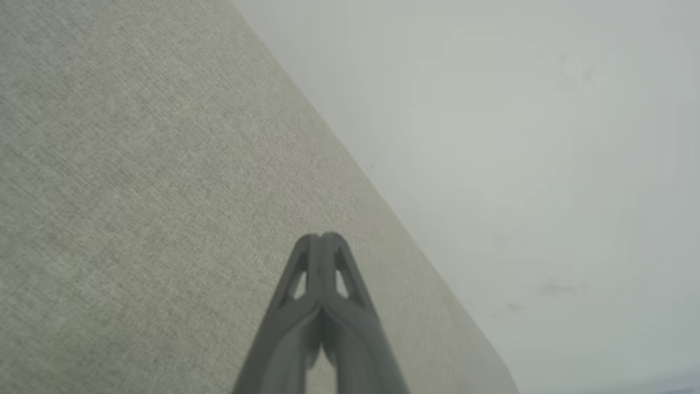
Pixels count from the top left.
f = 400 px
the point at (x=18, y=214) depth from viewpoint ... 5.6 inches.
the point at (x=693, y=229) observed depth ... 28.3 inches.
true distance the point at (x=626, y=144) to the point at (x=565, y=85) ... 6.0 inches.
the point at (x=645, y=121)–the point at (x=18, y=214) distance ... 29.7 inches.
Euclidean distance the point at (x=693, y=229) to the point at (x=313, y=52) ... 28.9 inches.
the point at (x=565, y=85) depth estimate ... 23.6 inches.
